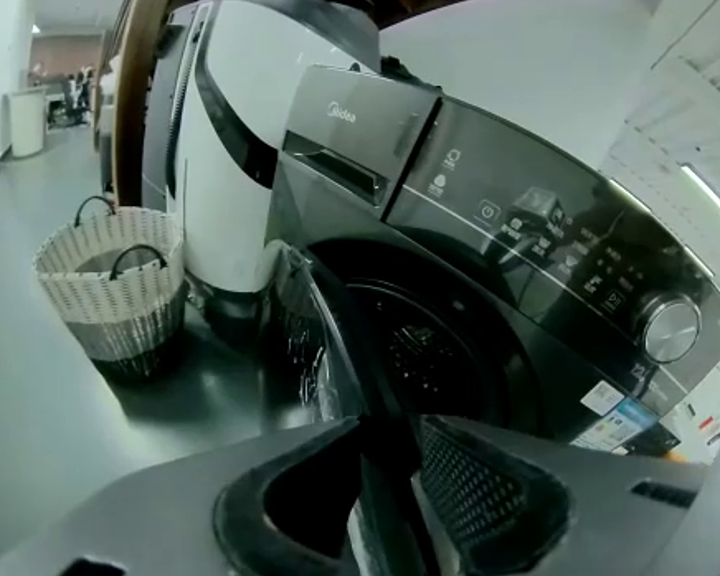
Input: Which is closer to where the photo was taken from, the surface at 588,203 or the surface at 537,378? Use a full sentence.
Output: Looking at the surface at 588,203 and the surface at 537,378, what sits nearer the lens is the surface at 588,203.
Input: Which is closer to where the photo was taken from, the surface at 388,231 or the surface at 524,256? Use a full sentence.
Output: Looking at the surface at 388,231 and the surface at 524,256, what sits nearer the lens is the surface at 524,256.
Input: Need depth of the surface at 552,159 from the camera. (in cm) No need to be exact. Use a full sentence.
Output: The camera's distance to the surface at 552,159 comes out to 15 cm.
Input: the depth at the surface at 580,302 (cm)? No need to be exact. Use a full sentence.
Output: The distance between the lens and the surface at 580,302 is 17 cm.
